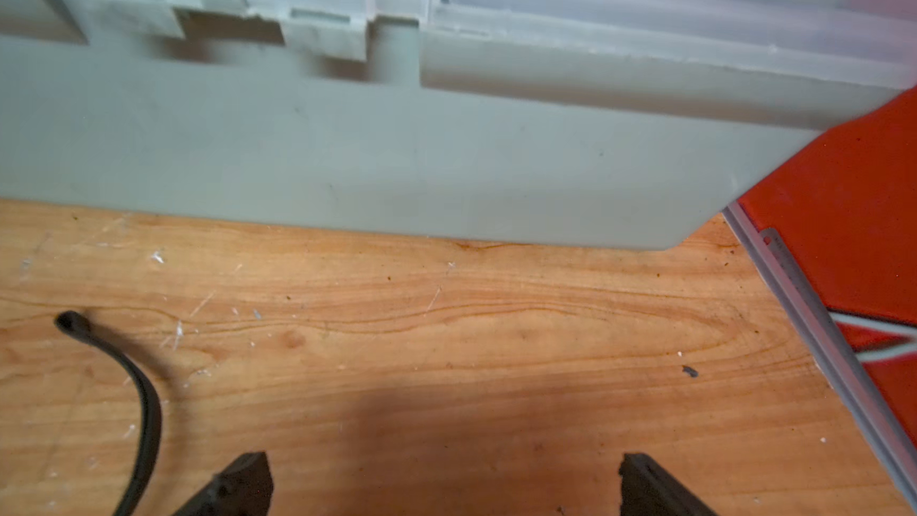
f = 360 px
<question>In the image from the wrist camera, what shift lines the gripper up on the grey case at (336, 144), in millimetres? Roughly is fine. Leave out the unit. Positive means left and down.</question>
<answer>(43, -68)</answer>
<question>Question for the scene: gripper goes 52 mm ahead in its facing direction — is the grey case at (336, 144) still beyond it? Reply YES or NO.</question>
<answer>YES.</answer>
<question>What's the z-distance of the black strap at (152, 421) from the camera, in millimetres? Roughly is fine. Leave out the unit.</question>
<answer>129</answer>
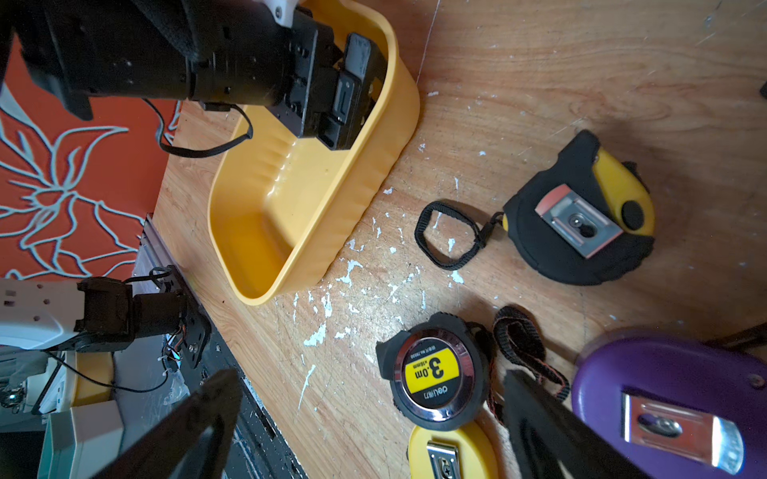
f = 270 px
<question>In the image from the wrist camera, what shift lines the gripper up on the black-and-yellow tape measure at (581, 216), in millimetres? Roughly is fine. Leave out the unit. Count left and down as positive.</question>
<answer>(-101, -36)</answer>
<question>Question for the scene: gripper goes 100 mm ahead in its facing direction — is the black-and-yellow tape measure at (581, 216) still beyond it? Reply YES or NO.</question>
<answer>NO.</answer>
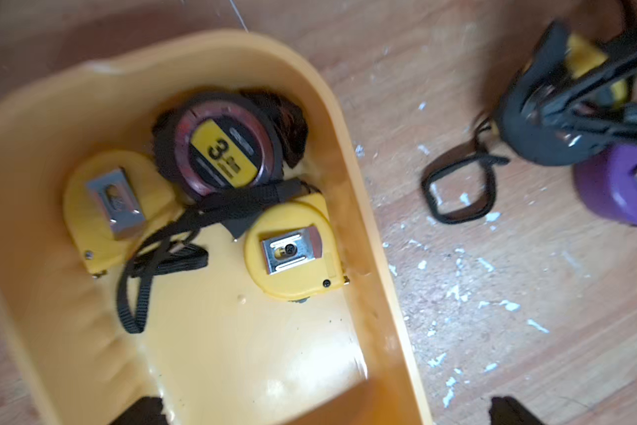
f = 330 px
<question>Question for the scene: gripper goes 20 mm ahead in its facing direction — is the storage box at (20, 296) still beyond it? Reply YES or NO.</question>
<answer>YES.</answer>
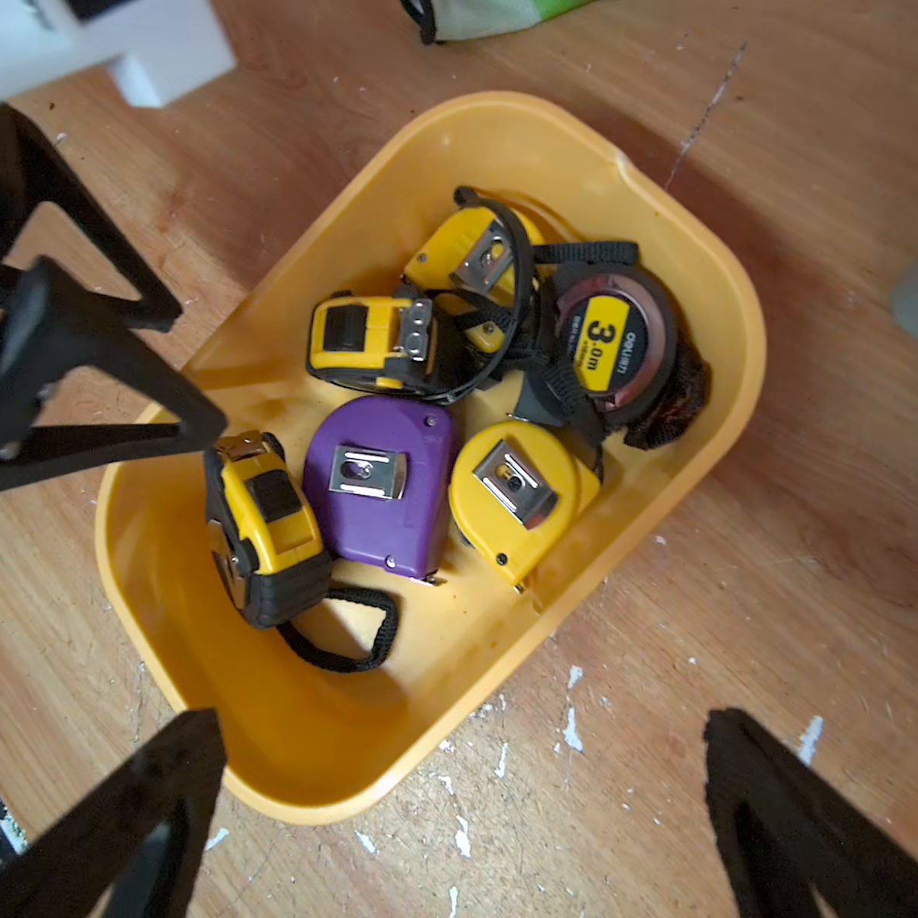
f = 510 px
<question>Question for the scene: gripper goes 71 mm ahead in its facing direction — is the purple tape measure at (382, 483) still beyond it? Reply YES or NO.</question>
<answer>YES.</answer>
